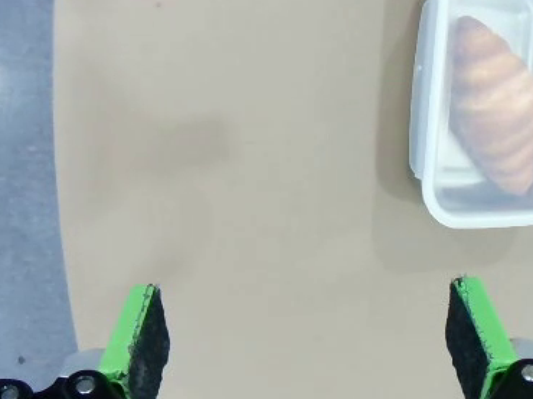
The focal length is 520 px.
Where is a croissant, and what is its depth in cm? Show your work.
Position in the image: (499, 102)
Edges: (495, 183), (499, 36)
Apparent size = sqrt((499 - 495)^2 + (183 - 36)^2) = 147 px
True size ≈ 12.2 cm
Depth = focal length * true size / apparent size = 520 * 12.2 / 147 = 43.2 cm
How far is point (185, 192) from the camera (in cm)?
37.8
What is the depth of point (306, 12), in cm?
37.1
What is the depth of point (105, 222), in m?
0.37
